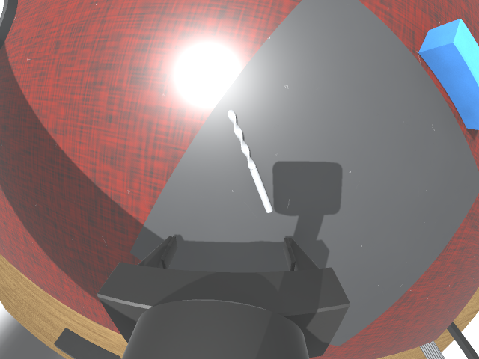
<question>How far is point column 202, row 261 beyond where the jaws currently end, along the gripper axis?</question>
<answer>Roughly 0.6 cm</answer>
<question>how much do we shift the wrist sideways to center the fingers on the drill bit</question>
<answer>1.5 cm right</answer>
<question>On which side, left or right, of the fingers is point column 314, row 113?</question>
<answer>Right</answer>
<question>Forward distance along the gripper's axis, fingertips to point column 314, row 113?</question>
<answer>Roughly 0.8 cm</answer>
<question>gripper axis vs point column 202, row 261: inside 1 cm?</question>
<answer>Nope</answer>
<question>How deep is point column 280, row 16 relative to the fingertips, in the gripper's pointing direction?</question>
<answer>Roughly 1.1 cm</answer>
<question>To line the hand up with the block, how far left or right, and how far up or down?</question>
<answer>17.3 cm right, 13.0 cm up</answer>
<question>lateral offset of point column 280, row 16 from the gripper fingers?</question>
<answer>3.4 cm right</answer>
